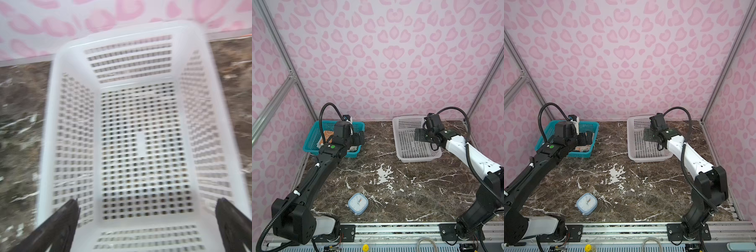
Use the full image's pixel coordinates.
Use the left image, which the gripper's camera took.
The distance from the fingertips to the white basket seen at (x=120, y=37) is 10.2 inches.
